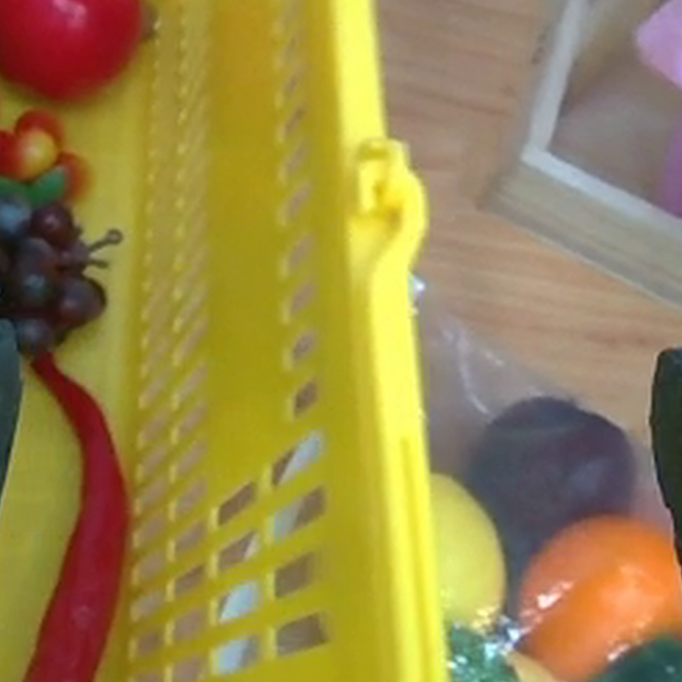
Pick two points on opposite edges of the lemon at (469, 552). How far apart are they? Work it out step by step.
True size ≈ 5.6 cm
Edge pixels: (464, 489), (476, 627)
Size in pixels = sqrt((476 - 464)^2 + (627 - 489)^2) = 139 px
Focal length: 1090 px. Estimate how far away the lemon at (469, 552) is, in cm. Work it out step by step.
Distance from the camera = focal length * true size / size in pixels = 1090 * 5.6 / 139 = 43.9 cm
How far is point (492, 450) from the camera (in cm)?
48.4
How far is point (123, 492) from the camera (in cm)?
44.1
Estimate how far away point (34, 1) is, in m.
0.50
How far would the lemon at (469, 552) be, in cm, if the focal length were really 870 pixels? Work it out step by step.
Distance from the camera = focal length * true size / size in pixels = 870 * 5.6 / 139 = 35.1 cm
